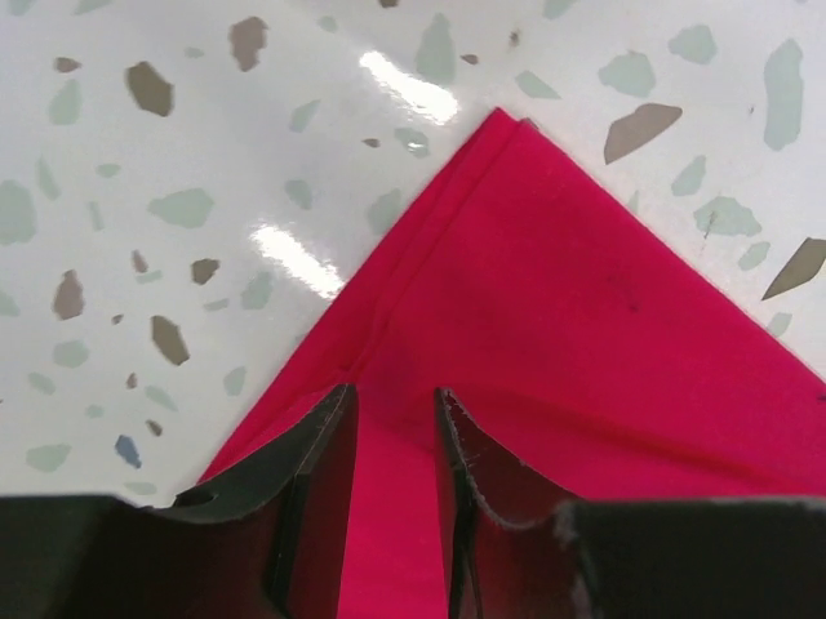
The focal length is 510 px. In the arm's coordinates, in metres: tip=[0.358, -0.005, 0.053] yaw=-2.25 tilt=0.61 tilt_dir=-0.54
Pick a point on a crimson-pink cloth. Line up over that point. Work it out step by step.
Crimson-pink cloth: at (518, 290)
Going straight down, the gripper lands at: (408, 352)
Gap right in the image ≈ 0.039 m
Gap up in the image ≈ 0.025 m
Image right, in the arm's axes = (cos(yaw), sin(yaw)) = (cos(-2.25), sin(-2.25)) = (-0.628, -0.778)
Image up, in the arm's axes = (-sin(yaw), cos(yaw)) = (0.778, -0.628)
Move = gap right × image right + gap up × image up = 0.039 × (-0.628, -0.778) + 0.025 × (0.778, -0.628) = (-0.005, -0.046) m
Target = tip + move = (0.358, -0.005) + (-0.005, -0.046) = (0.353, -0.051) m
Length of the move = √((-0.005)² + (-0.046)²) = 0.046 m
Lined up before moving (within 0.02 m)? 0.046 ≥ 0.02, so no
